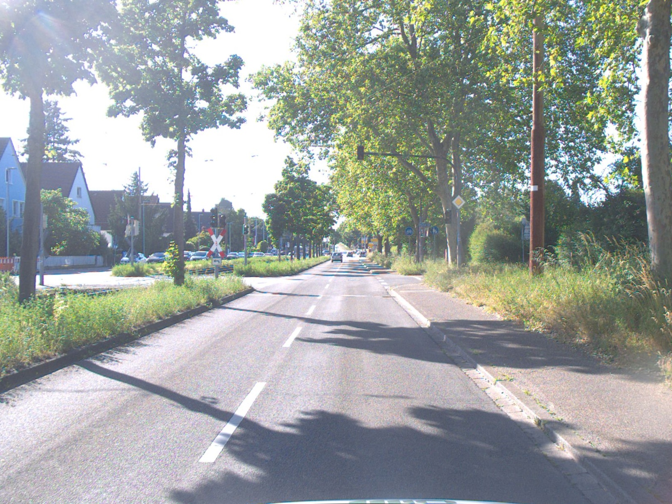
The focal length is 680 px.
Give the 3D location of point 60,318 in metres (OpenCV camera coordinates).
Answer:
(-4.01, 0.92, 10.08)

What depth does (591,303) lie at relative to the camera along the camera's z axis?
1006 cm

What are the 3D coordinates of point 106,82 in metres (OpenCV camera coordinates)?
(-4.46, -3.14, 13.42)

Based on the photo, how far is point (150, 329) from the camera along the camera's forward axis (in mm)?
12925

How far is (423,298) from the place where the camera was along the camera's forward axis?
20406 mm

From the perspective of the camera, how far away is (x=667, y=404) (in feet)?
20.3

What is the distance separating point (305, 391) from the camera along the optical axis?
292 inches

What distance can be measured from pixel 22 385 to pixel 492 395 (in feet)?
17.4

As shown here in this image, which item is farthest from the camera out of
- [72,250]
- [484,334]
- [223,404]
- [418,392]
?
[72,250]

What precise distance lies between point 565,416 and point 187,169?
1750 centimetres

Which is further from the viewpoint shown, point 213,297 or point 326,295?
point 326,295

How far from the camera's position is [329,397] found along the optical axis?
713 cm

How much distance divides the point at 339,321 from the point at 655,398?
29.9ft

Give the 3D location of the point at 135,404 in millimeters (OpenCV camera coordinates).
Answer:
(-2002, 1450, 6879)

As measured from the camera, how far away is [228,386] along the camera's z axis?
7.85 metres

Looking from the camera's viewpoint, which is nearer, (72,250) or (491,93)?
(491,93)

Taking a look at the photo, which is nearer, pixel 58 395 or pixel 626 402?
pixel 626 402

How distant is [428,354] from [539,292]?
163 inches

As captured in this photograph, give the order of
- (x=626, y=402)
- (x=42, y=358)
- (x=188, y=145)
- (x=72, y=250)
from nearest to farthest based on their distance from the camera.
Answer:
1. (x=626, y=402)
2. (x=42, y=358)
3. (x=188, y=145)
4. (x=72, y=250)

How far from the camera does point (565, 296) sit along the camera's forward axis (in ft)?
39.7

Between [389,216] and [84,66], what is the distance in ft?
168

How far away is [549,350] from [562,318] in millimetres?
2034

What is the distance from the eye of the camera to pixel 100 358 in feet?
32.0
